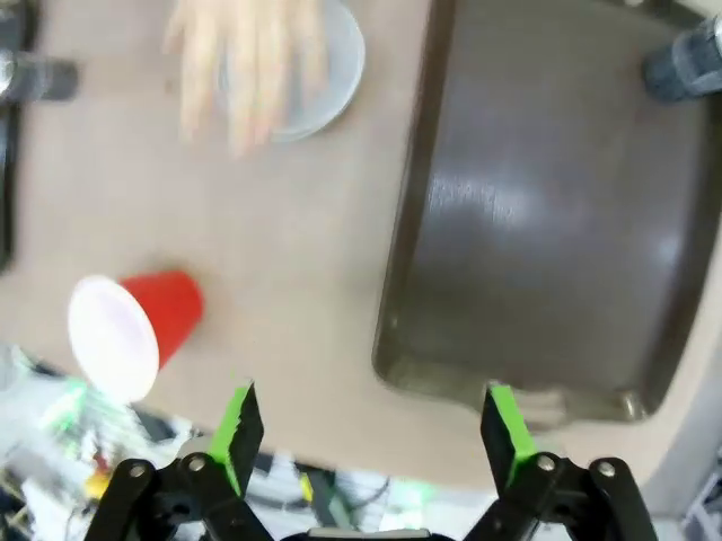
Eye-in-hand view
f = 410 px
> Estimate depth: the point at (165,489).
Close to 0.085 m.
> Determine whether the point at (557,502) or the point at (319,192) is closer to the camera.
That would be the point at (557,502).
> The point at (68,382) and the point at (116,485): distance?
Somewhere around 0.757 m.
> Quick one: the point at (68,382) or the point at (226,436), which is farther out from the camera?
The point at (68,382) sits farther back.
